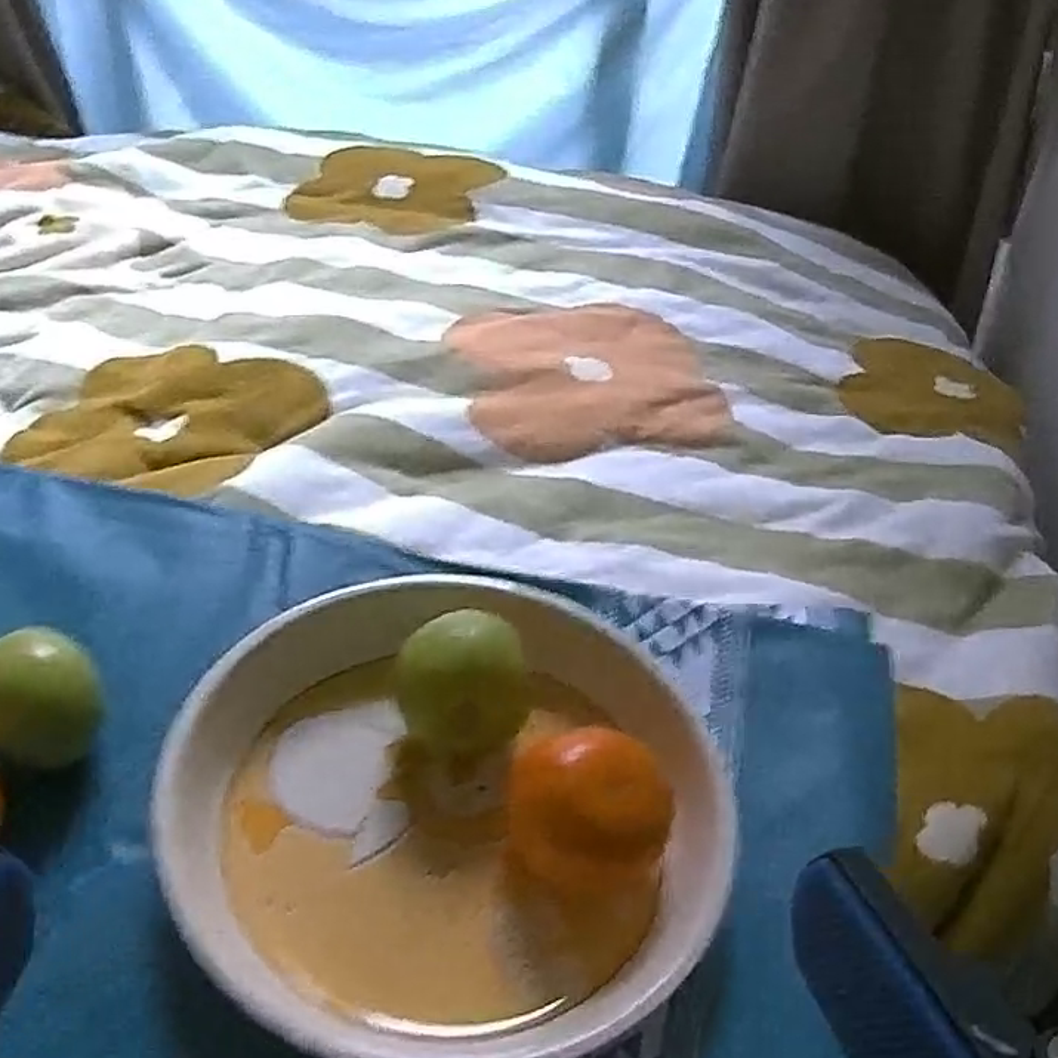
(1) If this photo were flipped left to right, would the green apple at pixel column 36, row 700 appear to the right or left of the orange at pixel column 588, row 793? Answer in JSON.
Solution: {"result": "right"}
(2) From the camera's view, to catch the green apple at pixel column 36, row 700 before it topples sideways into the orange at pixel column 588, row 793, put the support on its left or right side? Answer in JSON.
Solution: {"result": "right"}
